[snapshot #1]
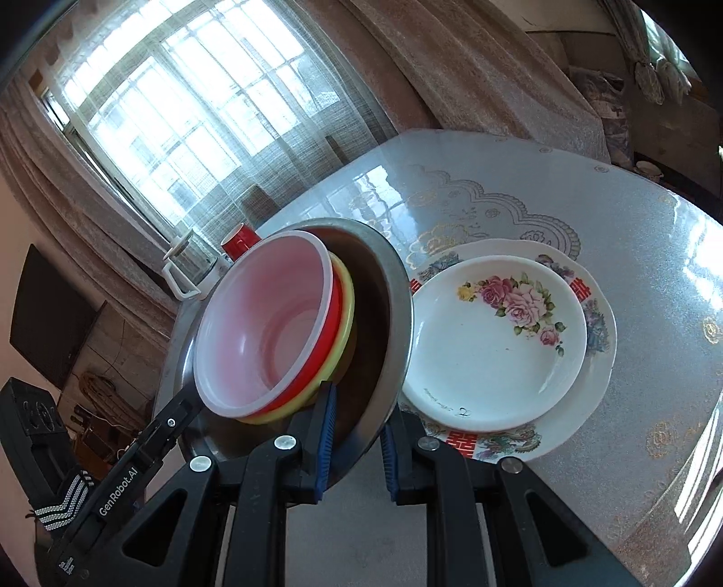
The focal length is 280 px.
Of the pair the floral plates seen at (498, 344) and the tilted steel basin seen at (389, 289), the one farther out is the floral plates.
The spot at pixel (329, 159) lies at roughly 1.012 meters from the camera.
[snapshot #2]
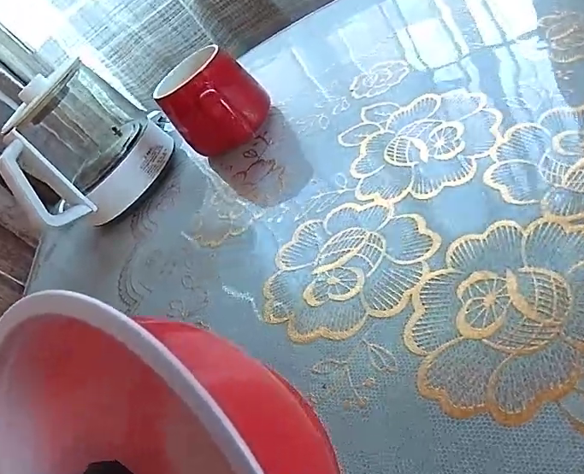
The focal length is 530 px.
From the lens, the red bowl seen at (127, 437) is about 0.138 meters away.
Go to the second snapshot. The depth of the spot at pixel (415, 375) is 0.241 meters.
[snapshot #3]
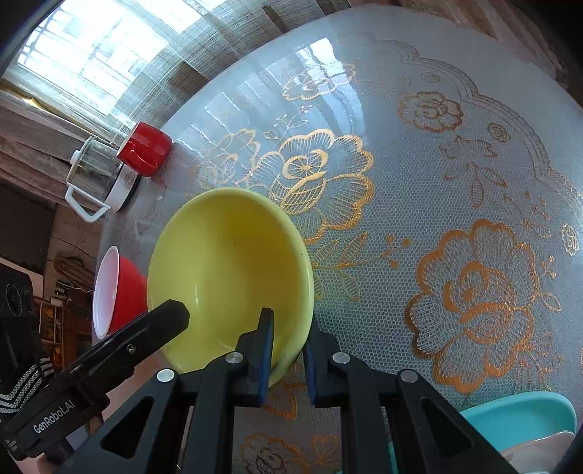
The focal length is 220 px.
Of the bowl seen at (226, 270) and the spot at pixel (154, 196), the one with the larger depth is the spot at pixel (154, 196).
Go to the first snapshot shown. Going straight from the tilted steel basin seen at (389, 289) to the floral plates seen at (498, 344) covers 0.140 meters.
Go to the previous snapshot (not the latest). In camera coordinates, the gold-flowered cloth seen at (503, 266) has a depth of 0.254 meters.
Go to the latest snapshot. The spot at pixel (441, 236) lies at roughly 0.104 meters from the camera.
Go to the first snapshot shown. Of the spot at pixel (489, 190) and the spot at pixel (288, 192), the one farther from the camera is the spot at pixel (288, 192).
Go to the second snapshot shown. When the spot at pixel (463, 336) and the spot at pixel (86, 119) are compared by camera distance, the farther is the spot at pixel (86, 119).
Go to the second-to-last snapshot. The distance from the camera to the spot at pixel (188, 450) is 0.137 meters.
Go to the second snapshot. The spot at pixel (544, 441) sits 0.185 meters from the camera.
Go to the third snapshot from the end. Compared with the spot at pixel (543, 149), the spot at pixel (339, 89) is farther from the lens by 0.491 meters.
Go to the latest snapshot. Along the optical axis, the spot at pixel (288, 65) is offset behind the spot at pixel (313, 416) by 0.140 meters.
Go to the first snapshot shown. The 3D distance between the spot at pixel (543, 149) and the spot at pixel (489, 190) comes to 0.182 meters.
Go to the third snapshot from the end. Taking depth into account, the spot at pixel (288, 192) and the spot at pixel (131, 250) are 0.709 meters apart.
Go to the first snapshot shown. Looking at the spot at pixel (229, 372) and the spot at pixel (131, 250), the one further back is the spot at pixel (131, 250).
